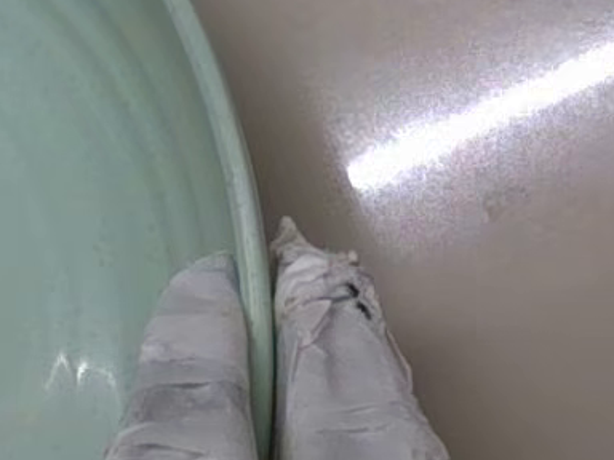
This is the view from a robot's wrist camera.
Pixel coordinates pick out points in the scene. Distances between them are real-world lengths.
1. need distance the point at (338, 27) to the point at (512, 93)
2.9 centimeters
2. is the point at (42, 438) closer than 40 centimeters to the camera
Yes
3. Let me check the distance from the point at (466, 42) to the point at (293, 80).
2.6 centimeters
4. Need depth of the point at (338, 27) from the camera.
16.6 centimeters
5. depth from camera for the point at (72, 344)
16.5 centimeters
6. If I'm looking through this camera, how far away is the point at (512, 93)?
15.7 centimeters
